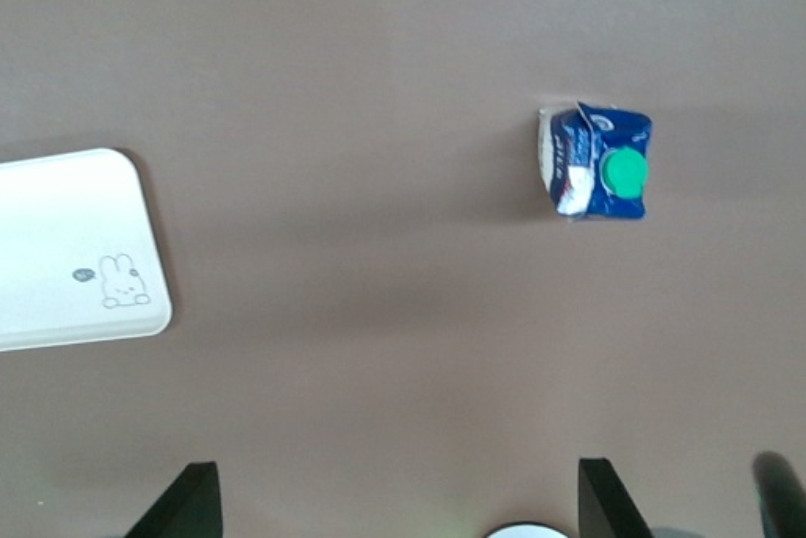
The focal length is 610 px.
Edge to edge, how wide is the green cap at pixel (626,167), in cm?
3.2 cm.

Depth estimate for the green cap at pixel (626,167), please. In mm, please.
429 mm.

